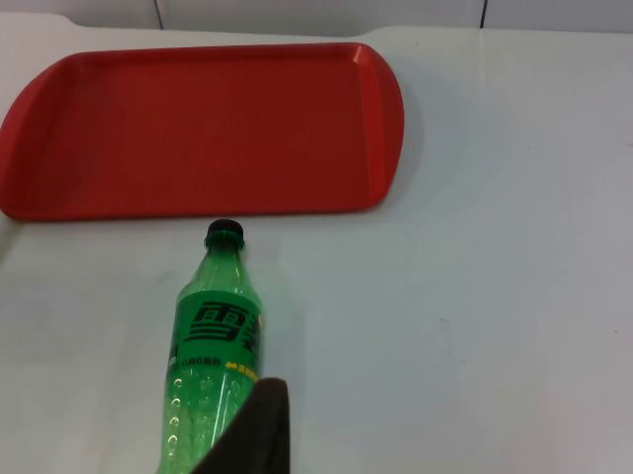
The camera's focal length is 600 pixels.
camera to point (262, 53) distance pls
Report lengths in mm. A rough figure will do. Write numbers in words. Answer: Six hundred ninety-five millimetres
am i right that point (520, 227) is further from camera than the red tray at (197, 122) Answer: No
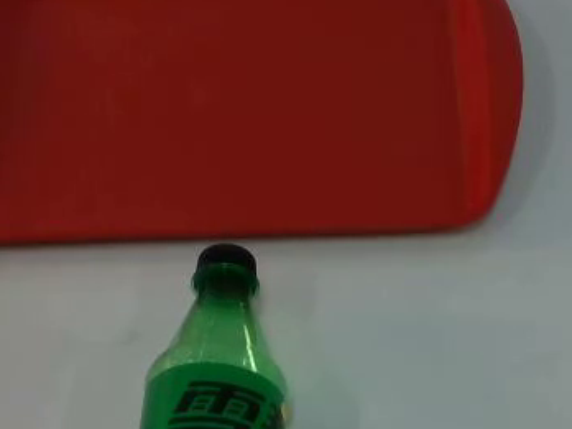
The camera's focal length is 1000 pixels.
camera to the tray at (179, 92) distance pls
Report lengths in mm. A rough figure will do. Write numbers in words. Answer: Six hundred thirty-six millimetres
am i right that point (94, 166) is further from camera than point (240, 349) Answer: Yes
